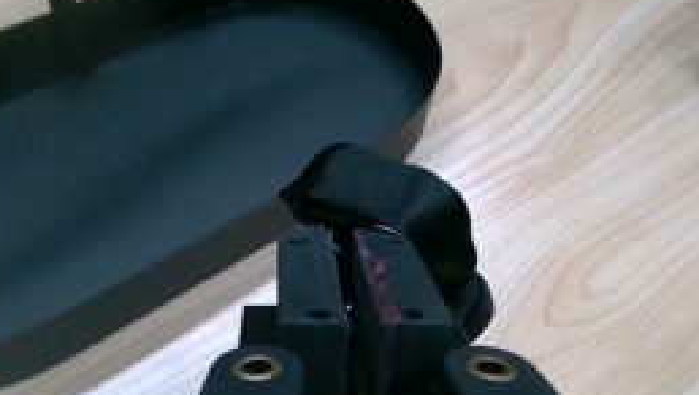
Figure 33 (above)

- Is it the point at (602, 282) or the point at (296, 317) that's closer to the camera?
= point at (296, 317)
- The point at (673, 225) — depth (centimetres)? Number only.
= 26.6
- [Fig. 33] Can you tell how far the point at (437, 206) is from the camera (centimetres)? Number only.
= 13.5
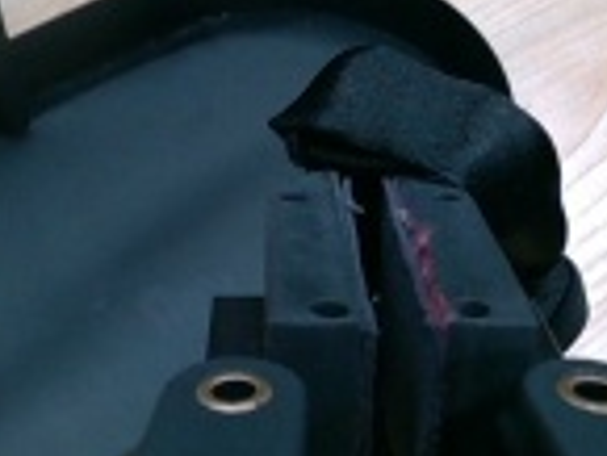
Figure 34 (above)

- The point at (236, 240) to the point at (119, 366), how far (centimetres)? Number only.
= 5.7
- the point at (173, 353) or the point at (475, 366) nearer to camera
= point at (475, 366)
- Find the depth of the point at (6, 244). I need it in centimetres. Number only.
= 29.2
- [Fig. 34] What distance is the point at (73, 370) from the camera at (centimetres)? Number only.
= 26.7
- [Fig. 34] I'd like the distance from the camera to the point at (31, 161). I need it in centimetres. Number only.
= 31.4
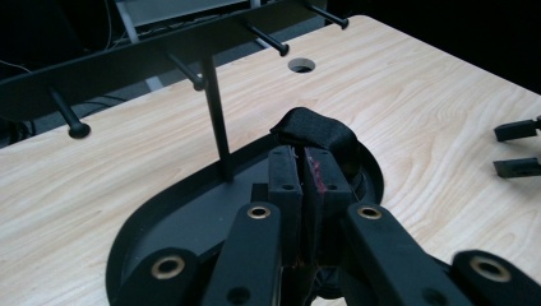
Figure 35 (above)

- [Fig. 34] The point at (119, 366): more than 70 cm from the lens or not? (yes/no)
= No.
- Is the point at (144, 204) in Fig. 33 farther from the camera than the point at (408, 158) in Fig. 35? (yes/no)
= No.
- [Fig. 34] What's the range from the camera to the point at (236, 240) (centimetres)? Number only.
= 29.8
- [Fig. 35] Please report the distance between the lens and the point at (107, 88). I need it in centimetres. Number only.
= 16.3
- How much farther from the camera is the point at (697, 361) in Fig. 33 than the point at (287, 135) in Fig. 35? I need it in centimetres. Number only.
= 9.3
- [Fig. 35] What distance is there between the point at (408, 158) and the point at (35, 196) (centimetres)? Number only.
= 45.7
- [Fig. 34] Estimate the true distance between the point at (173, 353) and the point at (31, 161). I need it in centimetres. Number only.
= 9.4
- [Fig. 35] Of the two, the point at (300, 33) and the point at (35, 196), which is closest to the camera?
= point at (35, 196)
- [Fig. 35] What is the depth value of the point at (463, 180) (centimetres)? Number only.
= 33.3
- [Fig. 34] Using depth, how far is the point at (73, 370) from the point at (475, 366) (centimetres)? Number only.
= 20.8
